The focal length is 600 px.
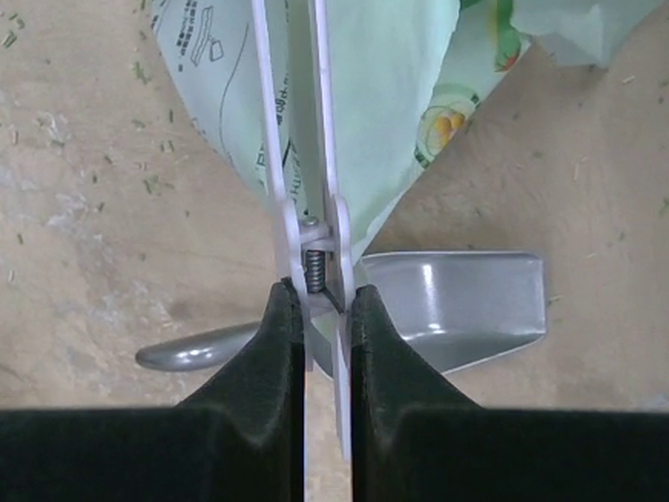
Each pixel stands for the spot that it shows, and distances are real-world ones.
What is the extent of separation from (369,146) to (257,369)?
10.6cm

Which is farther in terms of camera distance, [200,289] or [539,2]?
[200,289]

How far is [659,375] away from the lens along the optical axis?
0.39 metres

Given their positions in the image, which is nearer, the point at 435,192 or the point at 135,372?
the point at 435,192

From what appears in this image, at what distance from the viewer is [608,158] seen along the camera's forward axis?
1.153 ft

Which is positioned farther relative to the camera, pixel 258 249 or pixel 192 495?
pixel 258 249

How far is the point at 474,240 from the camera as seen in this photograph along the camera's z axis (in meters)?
0.36

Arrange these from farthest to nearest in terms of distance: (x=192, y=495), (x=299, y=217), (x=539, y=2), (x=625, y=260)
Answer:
1. (x=625, y=260)
2. (x=539, y=2)
3. (x=299, y=217)
4. (x=192, y=495)

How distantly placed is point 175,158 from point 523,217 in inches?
8.22

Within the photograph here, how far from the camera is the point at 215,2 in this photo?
0.783ft

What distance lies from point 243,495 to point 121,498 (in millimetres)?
14

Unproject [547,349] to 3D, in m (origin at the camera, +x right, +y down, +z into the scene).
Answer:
(0.135, 0.062, 0.383)

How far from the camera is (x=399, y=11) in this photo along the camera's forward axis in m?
0.18

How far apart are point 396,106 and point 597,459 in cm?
16.2

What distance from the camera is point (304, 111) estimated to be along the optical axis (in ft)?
0.53

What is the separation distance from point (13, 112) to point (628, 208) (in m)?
0.36

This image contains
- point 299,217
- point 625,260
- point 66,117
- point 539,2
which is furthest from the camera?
point 625,260

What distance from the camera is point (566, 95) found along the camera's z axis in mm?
341

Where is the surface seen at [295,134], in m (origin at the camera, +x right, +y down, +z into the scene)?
(-0.011, -0.032, 0.165)

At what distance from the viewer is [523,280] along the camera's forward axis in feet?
1.12

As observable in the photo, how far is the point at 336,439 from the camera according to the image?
1.309 feet

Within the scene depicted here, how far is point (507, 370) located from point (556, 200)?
113mm

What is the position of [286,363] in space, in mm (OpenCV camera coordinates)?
(-8, 17, 95)
